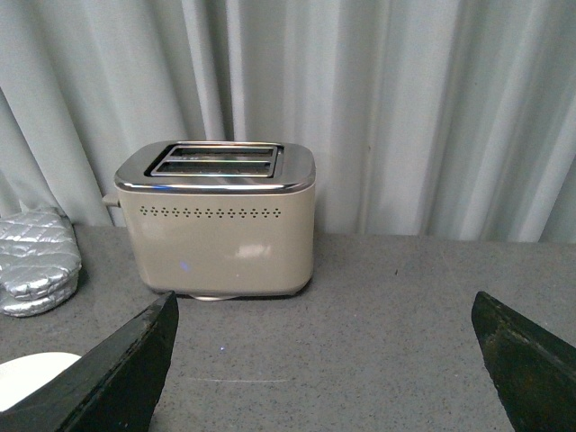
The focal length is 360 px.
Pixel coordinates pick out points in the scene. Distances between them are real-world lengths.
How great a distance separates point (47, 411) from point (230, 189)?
14.02 inches

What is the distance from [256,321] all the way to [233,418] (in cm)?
13.2

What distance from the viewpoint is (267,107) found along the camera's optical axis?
0.60 meters

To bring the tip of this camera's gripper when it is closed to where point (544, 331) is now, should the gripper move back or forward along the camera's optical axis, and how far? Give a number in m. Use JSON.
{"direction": "back", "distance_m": 0.020}

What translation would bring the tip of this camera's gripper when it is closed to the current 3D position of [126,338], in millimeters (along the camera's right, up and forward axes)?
(-43, -3, -23)

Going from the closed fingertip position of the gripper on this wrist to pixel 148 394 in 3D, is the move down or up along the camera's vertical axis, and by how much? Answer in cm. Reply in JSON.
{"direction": "down", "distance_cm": 1.8}

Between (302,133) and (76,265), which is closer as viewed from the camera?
(76,265)

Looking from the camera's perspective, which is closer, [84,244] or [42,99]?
[42,99]

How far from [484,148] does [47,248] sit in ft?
2.33

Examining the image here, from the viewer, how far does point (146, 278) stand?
494 mm

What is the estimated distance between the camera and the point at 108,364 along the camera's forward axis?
7.0 cm

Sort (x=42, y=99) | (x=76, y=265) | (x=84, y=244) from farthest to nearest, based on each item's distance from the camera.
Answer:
(x=84, y=244), (x=42, y=99), (x=76, y=265)

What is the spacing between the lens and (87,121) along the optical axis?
61.3 centimetres

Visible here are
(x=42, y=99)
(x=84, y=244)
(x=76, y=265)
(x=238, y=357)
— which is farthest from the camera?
(x=84, y=244)

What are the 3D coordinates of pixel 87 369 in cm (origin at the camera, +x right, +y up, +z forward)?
(-3.9, -2.9, 6.8)

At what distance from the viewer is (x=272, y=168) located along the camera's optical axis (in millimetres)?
446

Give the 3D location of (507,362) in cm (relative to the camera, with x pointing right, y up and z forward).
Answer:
(5.2, -3.4, 8.5)

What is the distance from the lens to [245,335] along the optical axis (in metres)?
0.45

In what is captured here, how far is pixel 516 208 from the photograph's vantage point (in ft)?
2.14

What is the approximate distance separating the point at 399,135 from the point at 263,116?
22.7cm

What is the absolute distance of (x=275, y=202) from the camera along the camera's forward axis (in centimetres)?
41.6

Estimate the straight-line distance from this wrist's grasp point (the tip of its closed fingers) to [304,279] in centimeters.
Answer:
40.5

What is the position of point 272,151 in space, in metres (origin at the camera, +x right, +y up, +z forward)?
(-0.023, 0.097, 0.507)

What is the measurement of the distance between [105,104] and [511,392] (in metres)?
0.66

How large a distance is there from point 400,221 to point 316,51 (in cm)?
32.4

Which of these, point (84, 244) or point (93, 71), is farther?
point (84, 244)

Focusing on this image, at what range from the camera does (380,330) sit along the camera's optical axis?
45.6cm
